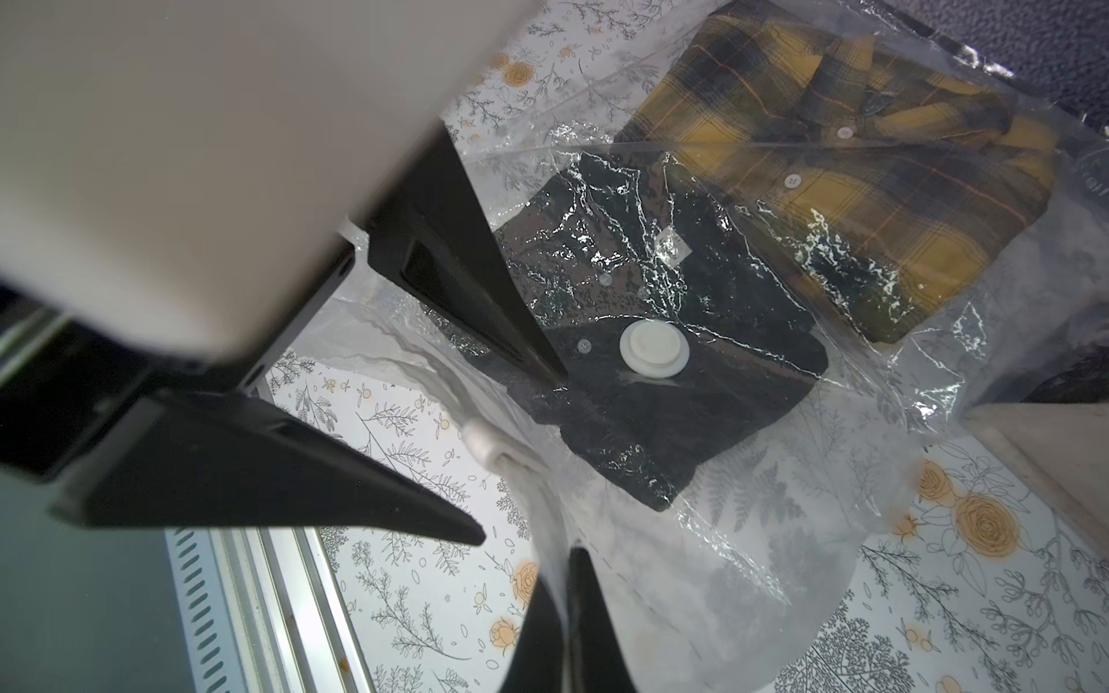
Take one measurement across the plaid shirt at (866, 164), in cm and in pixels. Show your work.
Physical size ~ 31.8 cm
Edge pixels: (696, 34), (992, 260)
Apparent size = sqrt((992 - 696)**2 + (260 - 34)**2) = 372 px
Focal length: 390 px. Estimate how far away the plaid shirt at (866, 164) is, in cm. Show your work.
Distance = focal length * physical size / apparent size = 390 * 31.8 / 372 = 33.3 cm
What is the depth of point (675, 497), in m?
0.311
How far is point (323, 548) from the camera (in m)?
0.338
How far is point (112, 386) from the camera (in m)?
0.062
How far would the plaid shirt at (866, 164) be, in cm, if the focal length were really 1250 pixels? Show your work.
Distance = focal length * physical size / apparent size = 1250 * 31.8 / 372 = 106.9 cm
